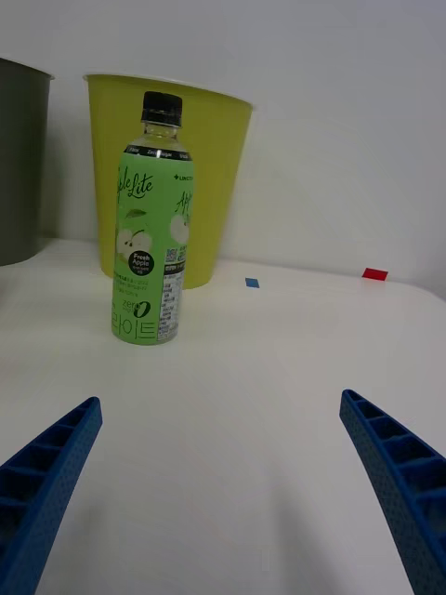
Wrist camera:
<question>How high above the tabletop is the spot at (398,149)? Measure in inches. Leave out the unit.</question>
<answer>8.7</answer>
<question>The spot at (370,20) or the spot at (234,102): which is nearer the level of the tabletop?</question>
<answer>spot at (234,102)</answer>
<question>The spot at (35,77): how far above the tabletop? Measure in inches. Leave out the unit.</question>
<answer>8.7</answer>
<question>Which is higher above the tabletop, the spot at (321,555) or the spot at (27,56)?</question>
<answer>spot at (27,56)</answer>
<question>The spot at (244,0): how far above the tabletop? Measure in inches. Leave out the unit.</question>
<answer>14.5</answer>
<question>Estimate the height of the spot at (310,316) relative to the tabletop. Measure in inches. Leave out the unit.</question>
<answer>0.0</answer>
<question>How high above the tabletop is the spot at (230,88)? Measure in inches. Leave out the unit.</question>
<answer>10.3</answer>
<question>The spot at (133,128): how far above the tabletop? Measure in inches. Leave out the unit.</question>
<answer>7.2</answer>
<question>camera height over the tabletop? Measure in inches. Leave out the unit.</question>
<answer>7.0</answer>
